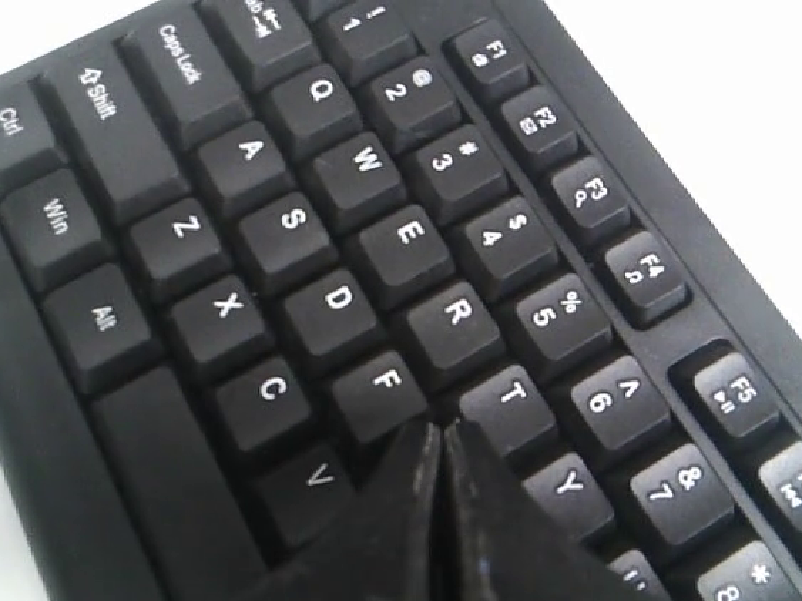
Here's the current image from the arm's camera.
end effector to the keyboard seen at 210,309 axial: 2.5 cm
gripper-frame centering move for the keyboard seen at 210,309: left: 4.4 cm; up: 2.7 cm
